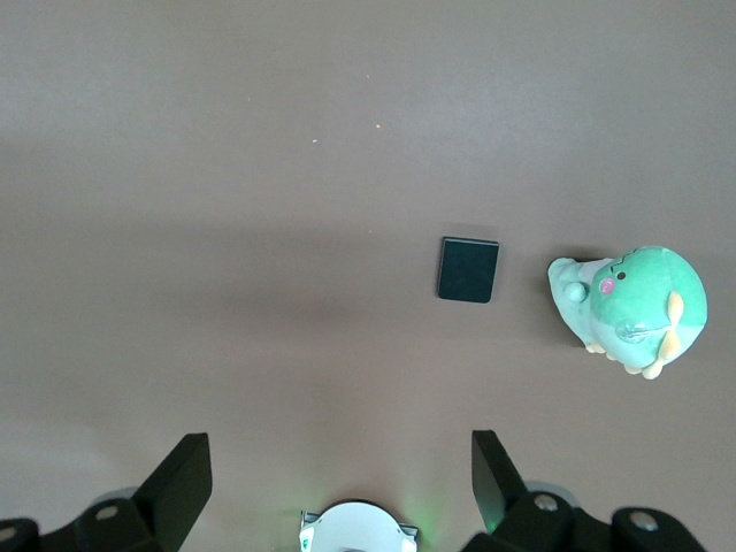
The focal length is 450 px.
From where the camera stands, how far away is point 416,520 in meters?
0.71

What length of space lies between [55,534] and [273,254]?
522 mm

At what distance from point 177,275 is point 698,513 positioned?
85.3 centimetres

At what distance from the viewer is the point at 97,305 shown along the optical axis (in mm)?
653

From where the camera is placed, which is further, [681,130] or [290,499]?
[290,499]

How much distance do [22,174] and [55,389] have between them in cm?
33.1

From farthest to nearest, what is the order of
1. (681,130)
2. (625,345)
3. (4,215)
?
1. (4,215)
2. (681,130)
3. (625,345)

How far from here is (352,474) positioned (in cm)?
69.4

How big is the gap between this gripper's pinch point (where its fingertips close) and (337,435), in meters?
0.55

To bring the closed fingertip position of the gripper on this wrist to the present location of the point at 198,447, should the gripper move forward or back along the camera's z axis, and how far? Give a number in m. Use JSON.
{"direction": "back", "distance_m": 0.024}

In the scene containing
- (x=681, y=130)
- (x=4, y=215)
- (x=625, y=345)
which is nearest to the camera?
(x=625, y=345)

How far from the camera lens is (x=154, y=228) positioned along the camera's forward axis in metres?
0.62

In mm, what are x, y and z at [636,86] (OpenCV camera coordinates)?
(320, -230, 531)

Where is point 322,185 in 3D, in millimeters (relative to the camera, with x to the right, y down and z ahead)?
(-63, -122, 588)

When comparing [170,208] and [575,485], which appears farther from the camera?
[575,485]

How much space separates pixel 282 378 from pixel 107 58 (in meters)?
0.49

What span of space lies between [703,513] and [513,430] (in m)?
0.32

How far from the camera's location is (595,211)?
1.873 feet

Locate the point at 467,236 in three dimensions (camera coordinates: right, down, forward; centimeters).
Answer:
(12.8, -5.5, 59.1)

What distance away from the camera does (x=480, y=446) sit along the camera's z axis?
140mm

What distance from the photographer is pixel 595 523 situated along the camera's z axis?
0.10 metres

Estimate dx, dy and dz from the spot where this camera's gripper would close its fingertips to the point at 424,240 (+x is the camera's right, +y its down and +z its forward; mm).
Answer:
(83, -109, 433)

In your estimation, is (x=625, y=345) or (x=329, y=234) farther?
(x=329, y=234)

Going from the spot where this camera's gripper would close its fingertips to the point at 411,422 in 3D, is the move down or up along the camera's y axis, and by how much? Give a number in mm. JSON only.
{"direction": "down", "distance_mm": 157}

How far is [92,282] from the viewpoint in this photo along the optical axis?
644 millimetres

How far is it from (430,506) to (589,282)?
1.429 ft

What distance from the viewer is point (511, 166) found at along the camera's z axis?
565 millimetres
